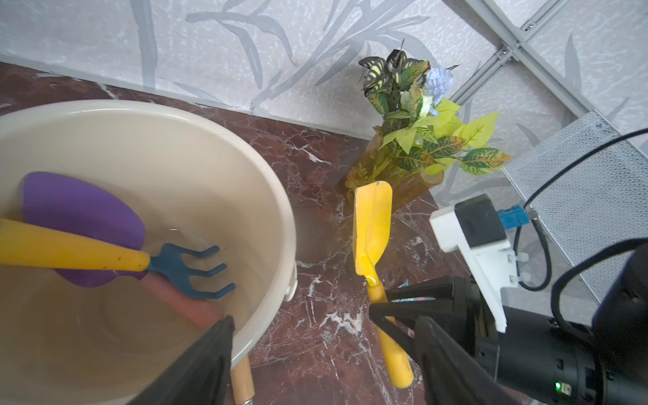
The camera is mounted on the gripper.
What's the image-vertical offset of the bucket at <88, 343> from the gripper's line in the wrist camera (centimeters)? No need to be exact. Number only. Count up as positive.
-13
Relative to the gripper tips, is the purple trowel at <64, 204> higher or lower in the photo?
Higher
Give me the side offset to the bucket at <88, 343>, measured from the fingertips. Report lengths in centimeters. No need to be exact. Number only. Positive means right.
-23
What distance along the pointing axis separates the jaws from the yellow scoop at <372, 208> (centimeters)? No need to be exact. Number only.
14
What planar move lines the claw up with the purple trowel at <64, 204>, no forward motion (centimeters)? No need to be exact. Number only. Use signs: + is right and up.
(-20, 1)
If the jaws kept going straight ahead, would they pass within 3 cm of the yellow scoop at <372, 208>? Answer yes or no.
No
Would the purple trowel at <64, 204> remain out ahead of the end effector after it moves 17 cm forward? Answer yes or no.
No
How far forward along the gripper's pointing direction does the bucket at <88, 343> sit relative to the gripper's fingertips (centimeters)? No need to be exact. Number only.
8
